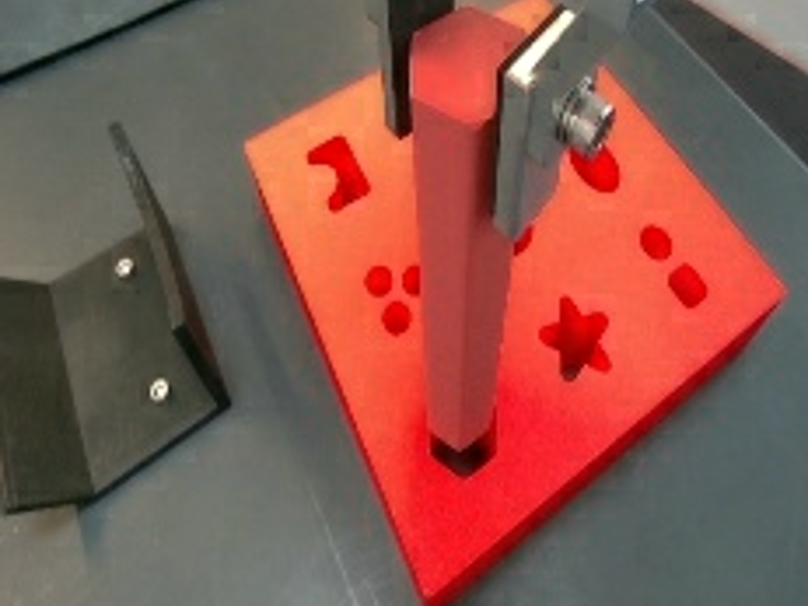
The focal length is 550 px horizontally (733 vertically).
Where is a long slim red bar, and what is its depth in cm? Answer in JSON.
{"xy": [463, 260], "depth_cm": 15.6}
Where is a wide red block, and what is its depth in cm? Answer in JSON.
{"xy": [631, 285], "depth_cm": 29.4}
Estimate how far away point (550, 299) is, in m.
0.290
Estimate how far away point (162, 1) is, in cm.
46.0
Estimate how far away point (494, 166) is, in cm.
13.8
